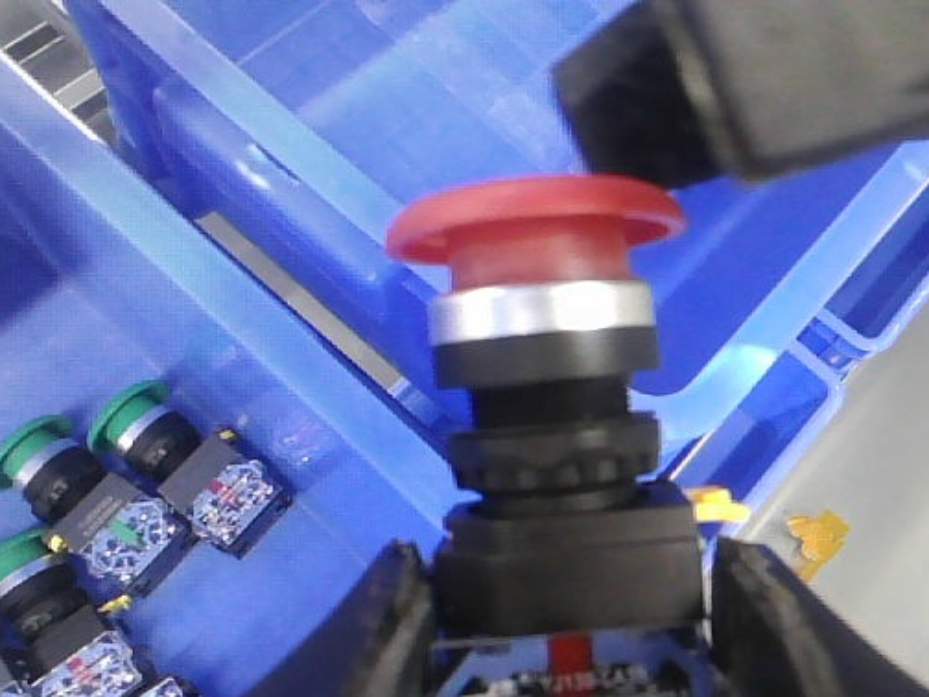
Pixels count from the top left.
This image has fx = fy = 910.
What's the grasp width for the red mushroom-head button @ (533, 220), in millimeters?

roughly 12 mm

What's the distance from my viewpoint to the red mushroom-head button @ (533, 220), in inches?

roughly 4.0 in

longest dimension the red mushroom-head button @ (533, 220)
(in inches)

roughly 1.4 in

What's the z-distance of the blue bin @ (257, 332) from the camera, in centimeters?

roughly 26.1 cm

